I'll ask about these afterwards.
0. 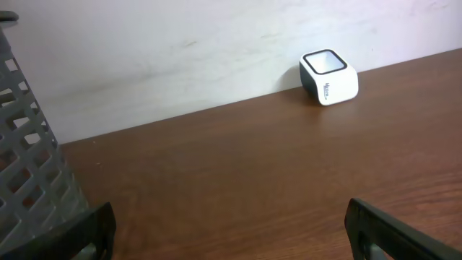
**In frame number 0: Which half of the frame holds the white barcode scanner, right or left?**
right

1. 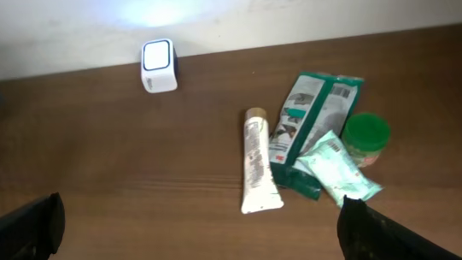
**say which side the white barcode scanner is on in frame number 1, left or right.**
left

